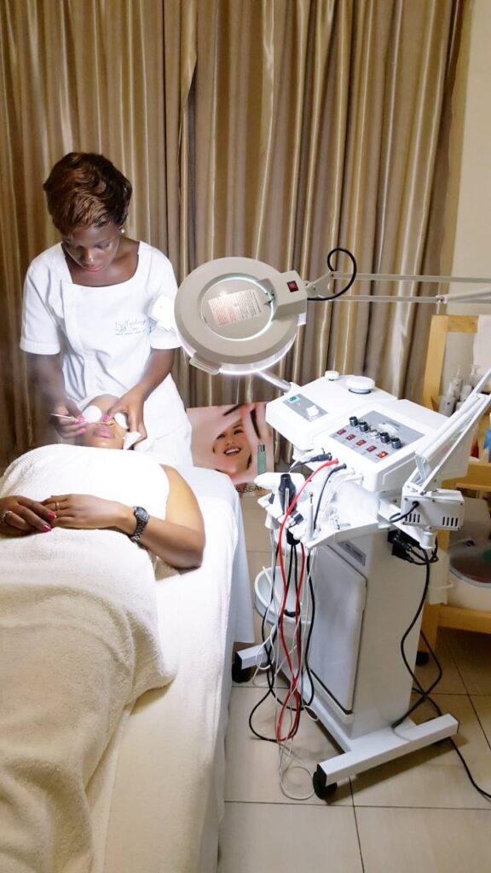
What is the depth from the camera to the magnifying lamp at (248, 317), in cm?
87.7
